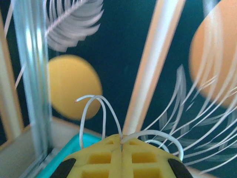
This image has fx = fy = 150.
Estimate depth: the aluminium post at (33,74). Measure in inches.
13.7in
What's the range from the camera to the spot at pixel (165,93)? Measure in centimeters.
30.1cm
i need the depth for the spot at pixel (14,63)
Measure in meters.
0.309m
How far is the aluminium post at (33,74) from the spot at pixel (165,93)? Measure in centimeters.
30.6cm
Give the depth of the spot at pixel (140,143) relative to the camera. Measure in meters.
0.080m
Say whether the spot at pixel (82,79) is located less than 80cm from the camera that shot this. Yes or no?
yes
